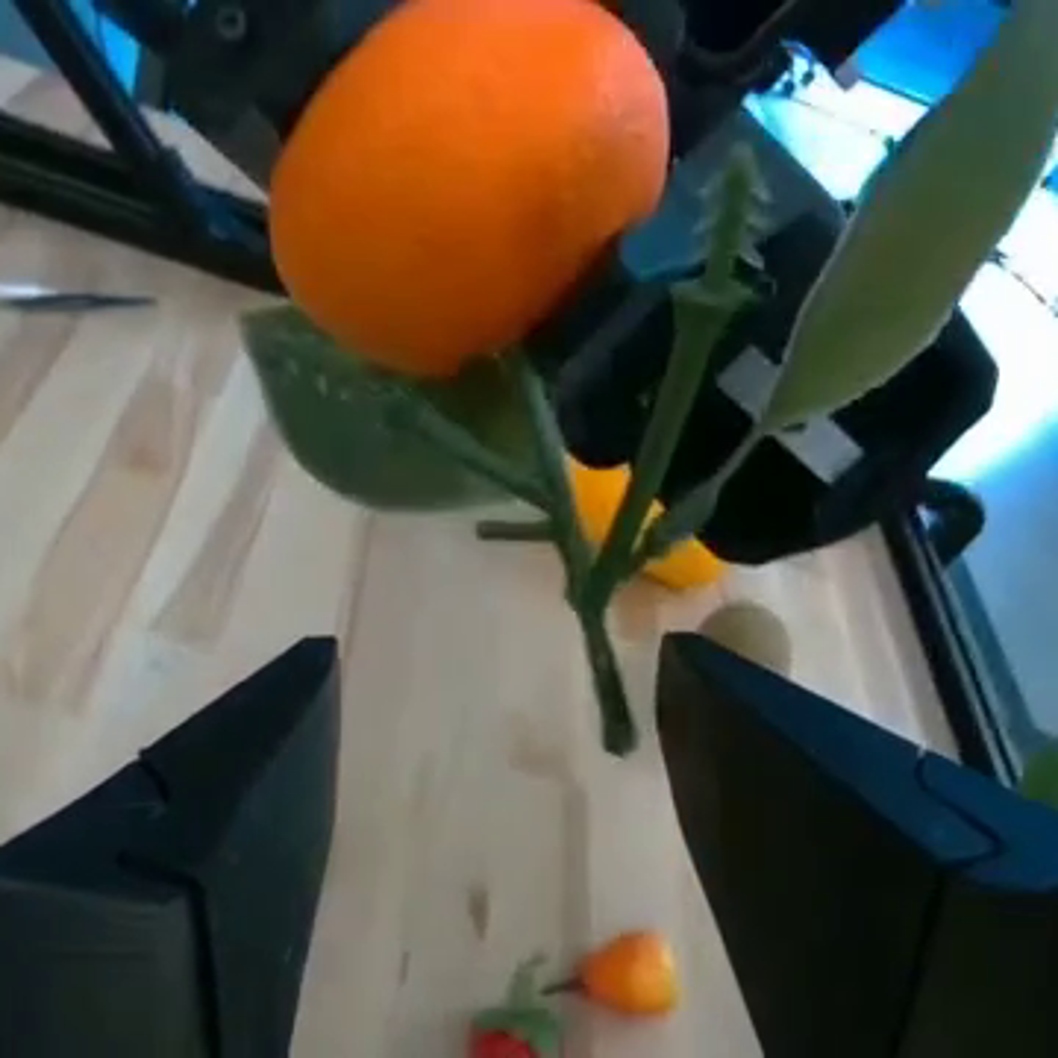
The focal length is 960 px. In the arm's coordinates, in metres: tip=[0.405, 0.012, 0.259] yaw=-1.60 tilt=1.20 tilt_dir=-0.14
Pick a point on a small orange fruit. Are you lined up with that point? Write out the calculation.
Small orange fruit: pixel (612, 971)
Going straight down, the gripper lands: below the image
Error right in the image ≈ 0.134 m
Error up in the image ≈ 0.084 m
Image right, in the arm's axes = (cos(yaw), sin(yaw)) = (cos(-1.60), sin(-1.60)) = (-0.029, -1.000)
Image up, in the arm's axes = (-sin(yaw), cos(yaw)) = (1.000, -0.029)
Move = error right · image right + error up · image up = 0.134 · (-0.029, -1.000) + 0.084 · (1.000, -0.029) = (0.080, -0.136) m
Target = tip + move = (0.405, 0.012) + (0.080, -0.136) = (0.485, -0.124) m
Length of the move = √(0.080² + (-0.136)²) = 0.158 m
Lined up (within 0.02 m)? 0.158 ≥ 0.02, so no
